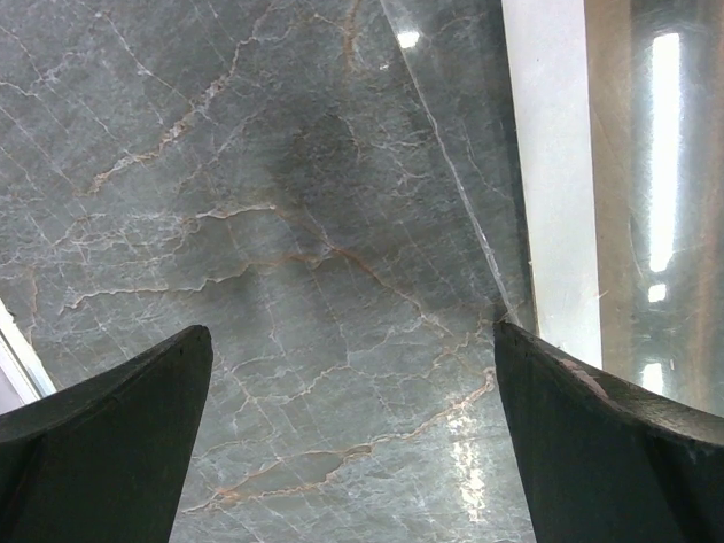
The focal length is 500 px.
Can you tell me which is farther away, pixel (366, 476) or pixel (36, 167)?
pixel (366, 476)
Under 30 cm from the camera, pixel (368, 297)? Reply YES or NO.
YES
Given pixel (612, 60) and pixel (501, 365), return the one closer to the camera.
pixel (612, 60)
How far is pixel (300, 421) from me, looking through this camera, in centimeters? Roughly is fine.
approx. 18 cm
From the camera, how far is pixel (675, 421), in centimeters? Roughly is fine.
approx. 8 cm
